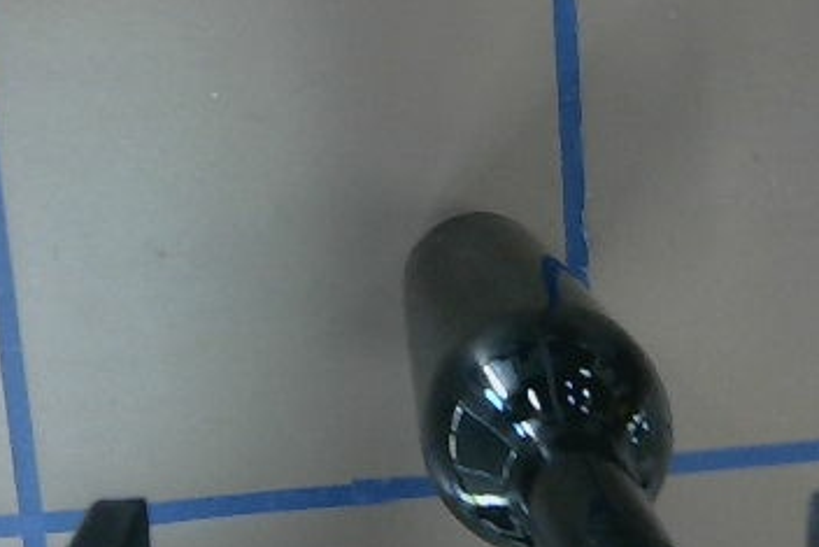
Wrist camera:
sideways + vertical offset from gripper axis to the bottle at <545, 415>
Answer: right: 1.1 in, down: 1.1 in
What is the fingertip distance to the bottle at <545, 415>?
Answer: 5.0 in
